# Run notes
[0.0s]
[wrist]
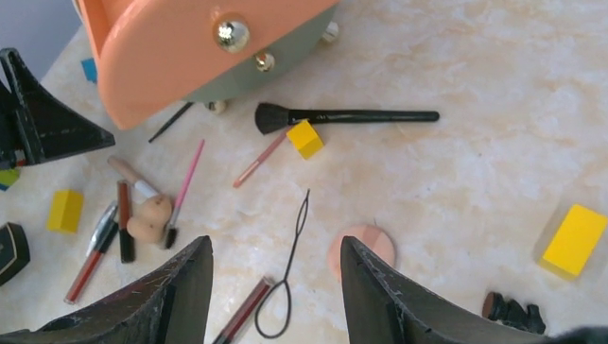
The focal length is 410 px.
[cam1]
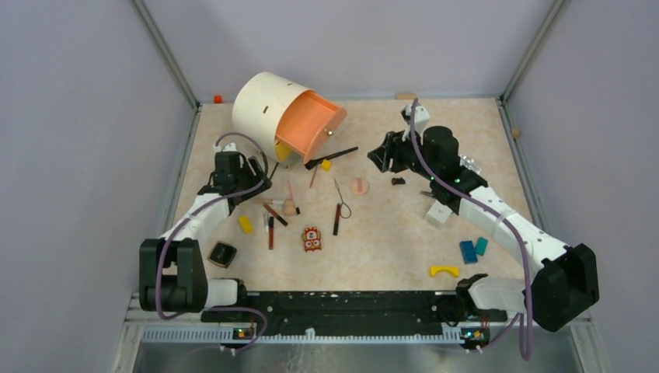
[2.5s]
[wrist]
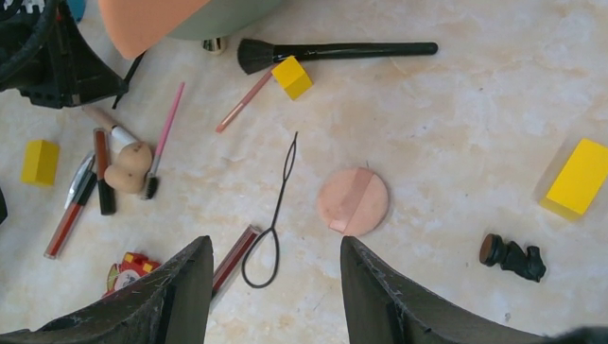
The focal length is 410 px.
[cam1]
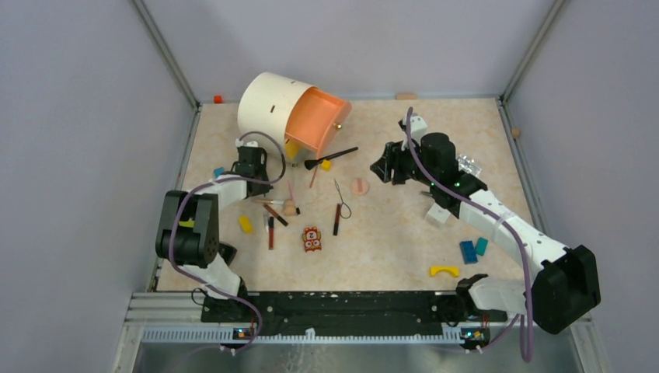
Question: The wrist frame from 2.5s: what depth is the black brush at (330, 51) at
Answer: 389 millimetres

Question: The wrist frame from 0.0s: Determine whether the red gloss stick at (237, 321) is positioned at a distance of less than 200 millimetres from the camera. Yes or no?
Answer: No

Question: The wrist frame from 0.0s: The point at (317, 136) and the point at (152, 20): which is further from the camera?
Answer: The point at (317, 136)

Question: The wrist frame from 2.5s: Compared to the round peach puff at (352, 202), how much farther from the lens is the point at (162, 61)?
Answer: 127 millimetres

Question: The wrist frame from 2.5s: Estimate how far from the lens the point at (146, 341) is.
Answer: 73 millimetres

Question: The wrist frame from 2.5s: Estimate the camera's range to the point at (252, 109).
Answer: 411 millimetres

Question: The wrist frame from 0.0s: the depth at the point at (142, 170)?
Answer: 496 millimetres

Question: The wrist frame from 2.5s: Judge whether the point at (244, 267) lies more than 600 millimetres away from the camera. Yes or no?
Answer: No

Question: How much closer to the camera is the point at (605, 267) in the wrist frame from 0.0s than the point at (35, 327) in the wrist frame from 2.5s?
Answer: 106 millimetres

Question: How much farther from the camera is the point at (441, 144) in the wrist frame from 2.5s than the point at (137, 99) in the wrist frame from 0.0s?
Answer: 87 millimetres

